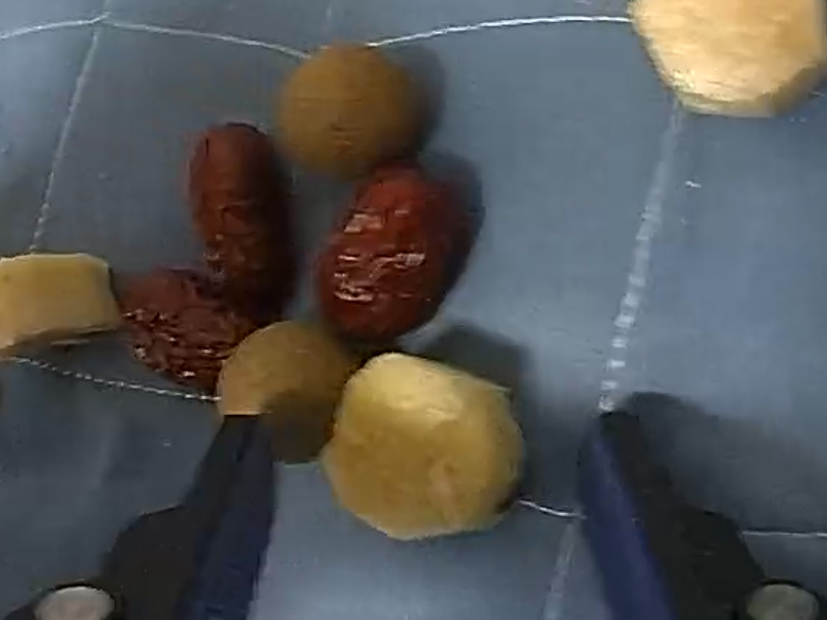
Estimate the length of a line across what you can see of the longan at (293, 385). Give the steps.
True span ≈ 1.8 cm
Edge pixels: (237, 347), (334, 413)
Span in the image = √((334 − 237)² + (413 − 347)²) = 117 px
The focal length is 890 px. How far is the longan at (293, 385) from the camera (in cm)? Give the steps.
Depth = focal length × true span / span in the image = 890 × 1.8 / 117 = 13.7 cm
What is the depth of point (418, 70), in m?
0.15
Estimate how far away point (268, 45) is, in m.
0.16
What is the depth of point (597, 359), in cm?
12.2
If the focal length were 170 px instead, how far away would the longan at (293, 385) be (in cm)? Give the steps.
Depth = focal length × true span / span in the image = 170 × 1.8 / 117 = 2.6 cm
